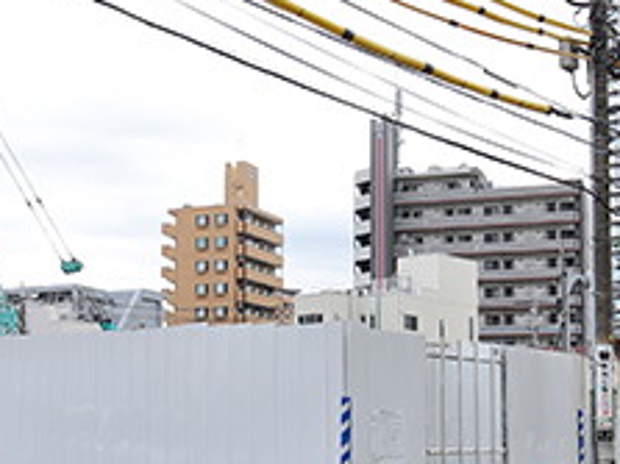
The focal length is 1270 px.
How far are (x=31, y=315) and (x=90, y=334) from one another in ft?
195

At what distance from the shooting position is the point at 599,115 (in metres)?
20.9

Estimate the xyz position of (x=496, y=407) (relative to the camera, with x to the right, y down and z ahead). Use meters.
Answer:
(2.69, 2.55, 19.26)

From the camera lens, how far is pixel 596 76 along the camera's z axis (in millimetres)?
20914

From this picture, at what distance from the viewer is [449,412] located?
1823 centimetres

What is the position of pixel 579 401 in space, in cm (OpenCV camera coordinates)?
(431, 272, 2137)

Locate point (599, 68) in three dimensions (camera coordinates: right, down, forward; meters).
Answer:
(4.59, -2.64, 20.89)

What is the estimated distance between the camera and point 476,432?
18.8 meters

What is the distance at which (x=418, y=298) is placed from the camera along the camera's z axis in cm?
8067

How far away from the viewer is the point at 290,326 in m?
16.9

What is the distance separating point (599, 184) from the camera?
2064 cm

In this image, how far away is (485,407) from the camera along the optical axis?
19004 millimetres

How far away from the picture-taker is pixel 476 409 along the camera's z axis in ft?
61.7
